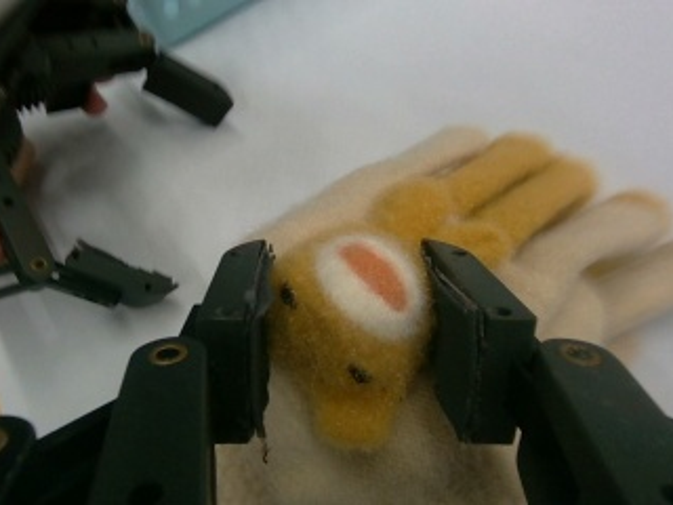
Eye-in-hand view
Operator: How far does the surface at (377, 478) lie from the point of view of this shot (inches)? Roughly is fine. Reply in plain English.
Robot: Roughly 4 inches from the viewpoint.
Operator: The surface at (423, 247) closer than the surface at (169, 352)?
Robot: no
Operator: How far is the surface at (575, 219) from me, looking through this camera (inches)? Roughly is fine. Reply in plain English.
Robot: The camera is 6 inches from the surface at (575, 219).
